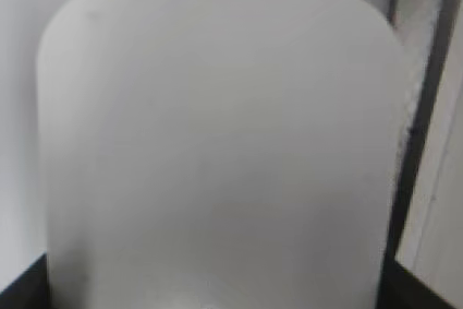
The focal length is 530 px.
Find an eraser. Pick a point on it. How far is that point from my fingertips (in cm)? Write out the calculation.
Where the fingertips would meet: at (209, 278), depth ~ 12.1 cm
Eraser: at (212, 208), depth ~ 9.1 cm
Ahead = object depth - fingertip depth = 9.1 - 12.1 = -3.0 cm
Right of the fingertips ~ 0.1 cm
Down from the fingertips ~ -1.8 cm
Total distance = sqrt(ahead**2 + right**2 + down**2) = sqrt((-3.0)**2 + 0.1**2 + (-1.8)**2) = 3.5 cm
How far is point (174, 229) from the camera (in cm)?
9.1
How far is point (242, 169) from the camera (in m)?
0.09
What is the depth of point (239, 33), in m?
0.08
